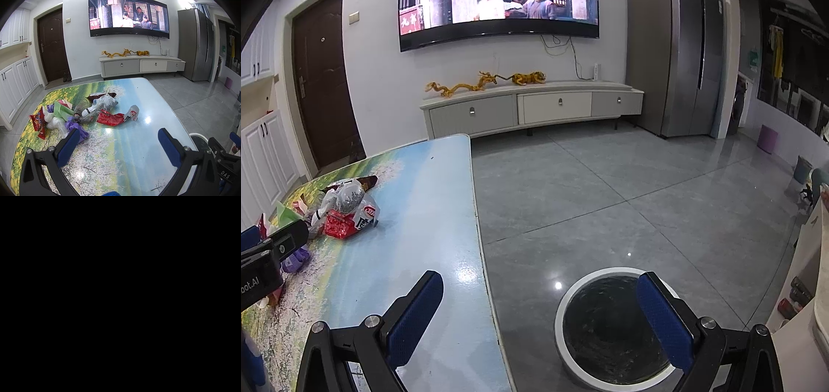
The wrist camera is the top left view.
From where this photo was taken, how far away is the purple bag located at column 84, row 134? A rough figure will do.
Around 20cm.
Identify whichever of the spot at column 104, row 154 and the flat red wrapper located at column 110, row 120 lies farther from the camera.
Farther: the flat red wrapper located at column 110, row 120
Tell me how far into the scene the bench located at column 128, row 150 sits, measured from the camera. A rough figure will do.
Somewhere near 18cm.
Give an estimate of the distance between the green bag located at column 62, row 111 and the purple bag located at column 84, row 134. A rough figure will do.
About 11cm, straight-line.
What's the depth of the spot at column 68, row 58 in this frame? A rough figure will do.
It's 138cm away.
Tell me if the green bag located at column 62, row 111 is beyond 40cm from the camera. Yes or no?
no
